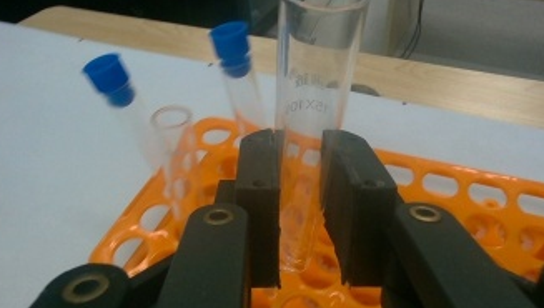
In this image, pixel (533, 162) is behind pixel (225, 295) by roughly 0.20 meters.
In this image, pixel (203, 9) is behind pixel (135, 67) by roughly 1.08 meters.
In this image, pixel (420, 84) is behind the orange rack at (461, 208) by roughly 0.18 meters.
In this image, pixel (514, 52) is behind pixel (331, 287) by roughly 1.35 meters.
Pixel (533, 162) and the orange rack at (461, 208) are 0.12 meters apart.
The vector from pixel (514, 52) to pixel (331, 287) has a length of 1.75 meters.
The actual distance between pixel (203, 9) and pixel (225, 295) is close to 1.57 meters.
